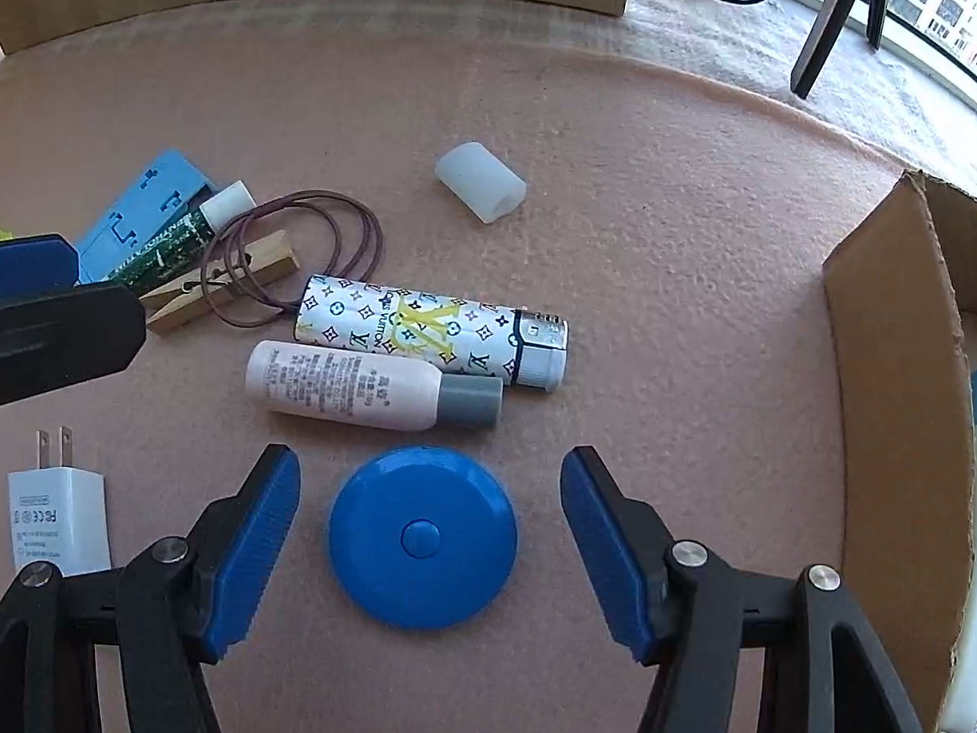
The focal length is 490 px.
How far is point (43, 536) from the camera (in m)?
0.110
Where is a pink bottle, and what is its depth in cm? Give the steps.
Location: (362, 387)
Edges: (245, 375), (501, 406)
Span in the image = sqrt((501 - 245)**2 + (406 - 375)**2) = 258 px
True span ~ 7.2 cm
Depth = focal length * true span / span in the image = 490 * 7.2 / 258 = 13.7 cm
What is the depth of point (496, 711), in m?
0.108
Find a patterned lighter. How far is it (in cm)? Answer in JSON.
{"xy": [426, 335], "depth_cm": 14.2}
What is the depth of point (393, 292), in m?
0.149
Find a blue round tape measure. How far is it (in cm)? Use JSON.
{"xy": [424, 536], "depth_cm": 11.7}
